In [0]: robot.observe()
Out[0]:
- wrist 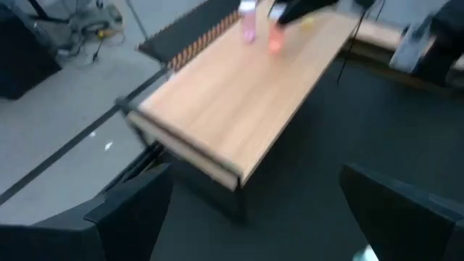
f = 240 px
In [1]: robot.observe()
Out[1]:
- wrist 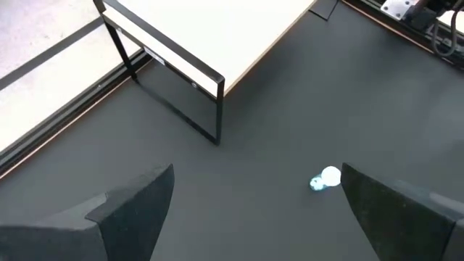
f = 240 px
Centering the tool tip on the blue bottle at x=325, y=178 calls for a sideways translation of one hundred seventeen millimetres to the right.
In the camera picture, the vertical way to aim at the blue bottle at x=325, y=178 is down.
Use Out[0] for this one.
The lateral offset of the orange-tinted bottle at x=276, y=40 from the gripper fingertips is fifty-four millimetres to the right.
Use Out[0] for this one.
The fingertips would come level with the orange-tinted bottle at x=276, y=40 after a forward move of two hundred eighty-five millimetres.
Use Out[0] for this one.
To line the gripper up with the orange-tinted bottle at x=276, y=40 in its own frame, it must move sixty-six millimetres up.
